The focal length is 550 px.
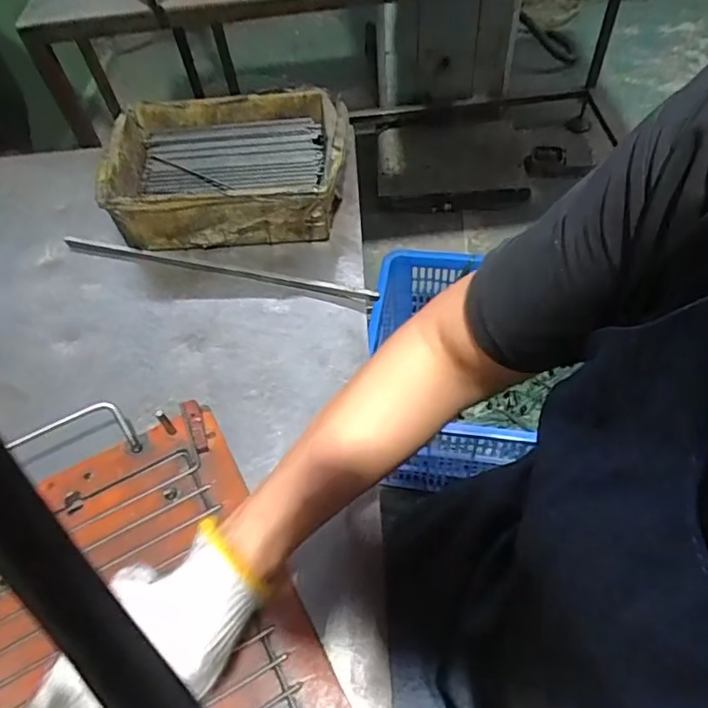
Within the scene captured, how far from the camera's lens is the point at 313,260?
0.597m

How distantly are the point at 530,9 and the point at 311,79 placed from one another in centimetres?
91.3

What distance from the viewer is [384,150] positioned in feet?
5.794

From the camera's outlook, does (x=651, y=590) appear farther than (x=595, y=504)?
No

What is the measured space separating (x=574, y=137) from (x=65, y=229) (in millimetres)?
1506

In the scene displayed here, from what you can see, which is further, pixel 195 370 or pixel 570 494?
pixel 195 370

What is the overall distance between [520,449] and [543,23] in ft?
5.875

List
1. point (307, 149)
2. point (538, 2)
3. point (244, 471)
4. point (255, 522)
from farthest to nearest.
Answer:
point (538, 2)
point (307, 149)
point (244, 471)
point (255, 522)

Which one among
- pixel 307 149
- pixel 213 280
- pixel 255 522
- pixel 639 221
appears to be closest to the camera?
pixel 639 221

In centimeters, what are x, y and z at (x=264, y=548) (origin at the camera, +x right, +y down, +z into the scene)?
(-5.1, 11.1, 31.5)

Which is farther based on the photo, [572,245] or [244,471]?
[244,471]

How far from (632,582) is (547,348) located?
12.6cm

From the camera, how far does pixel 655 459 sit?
226 mm

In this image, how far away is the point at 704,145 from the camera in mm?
208

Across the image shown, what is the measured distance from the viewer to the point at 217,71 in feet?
6.897

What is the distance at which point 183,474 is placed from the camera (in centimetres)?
45.4

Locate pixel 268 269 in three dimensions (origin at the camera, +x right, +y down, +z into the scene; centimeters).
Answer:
(-8.9, -8.8, 58.2)

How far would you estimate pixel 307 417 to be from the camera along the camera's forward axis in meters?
0.497

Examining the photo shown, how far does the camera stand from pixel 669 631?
0.215 m

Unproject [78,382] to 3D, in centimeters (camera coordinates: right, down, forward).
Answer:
(-25.9, 2.7, 52.0)

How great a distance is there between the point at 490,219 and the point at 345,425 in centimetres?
133.4

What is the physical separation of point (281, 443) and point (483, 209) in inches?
51.37

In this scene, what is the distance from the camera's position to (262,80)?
7.641 feet
